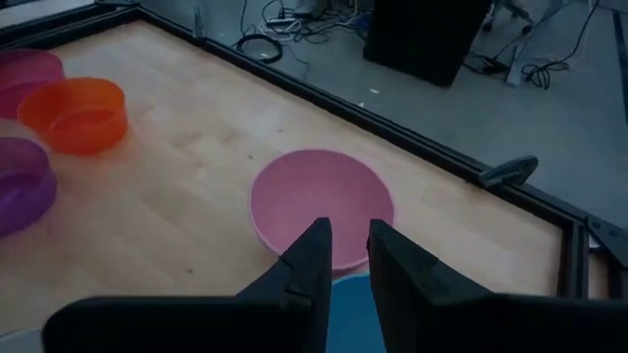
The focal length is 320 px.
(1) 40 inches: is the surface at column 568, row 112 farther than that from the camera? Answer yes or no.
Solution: Yes
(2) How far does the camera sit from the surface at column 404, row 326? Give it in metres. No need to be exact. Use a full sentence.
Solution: The surface at column 404, row 326 is at a depth of 0.07 metres.
